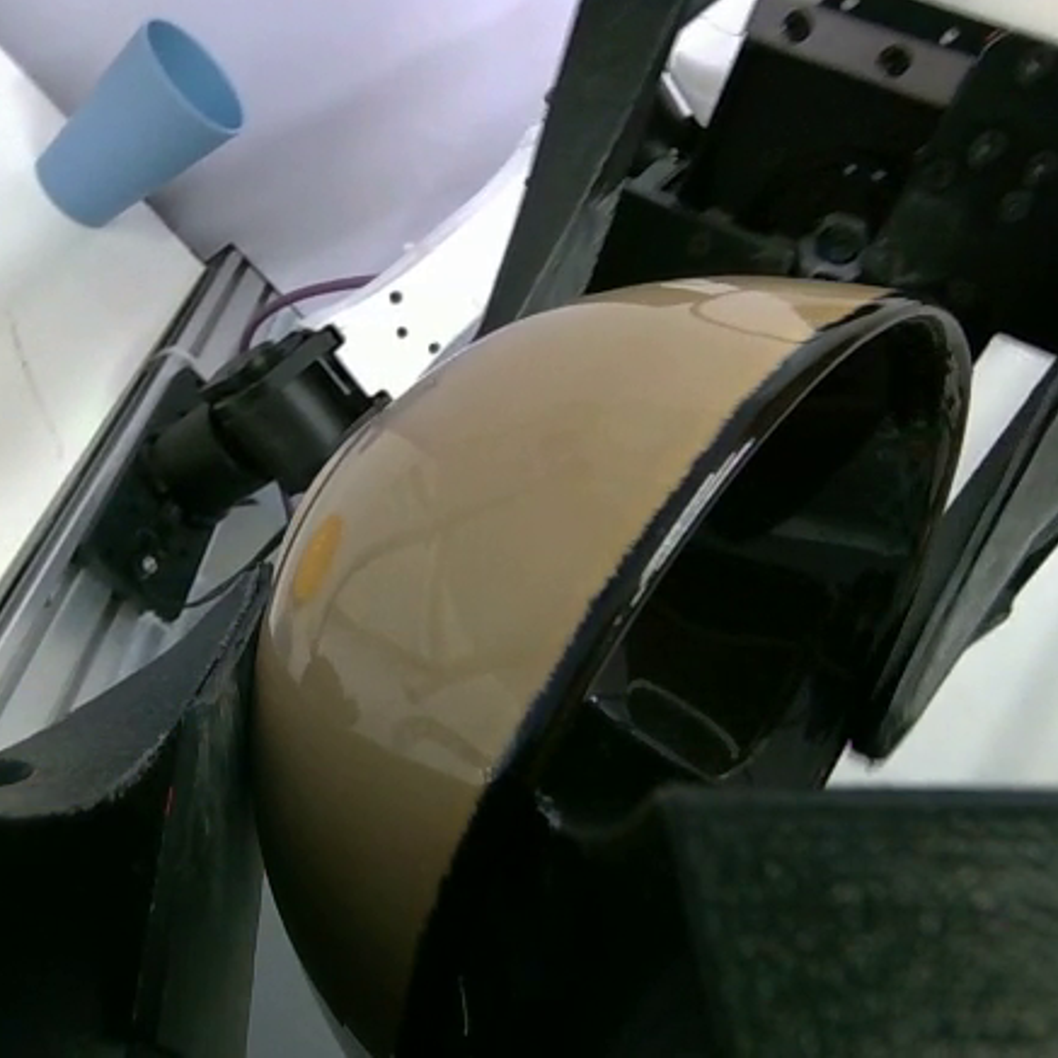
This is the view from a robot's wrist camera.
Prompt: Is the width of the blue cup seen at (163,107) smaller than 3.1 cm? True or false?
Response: False.

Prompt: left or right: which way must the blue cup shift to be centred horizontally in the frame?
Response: right

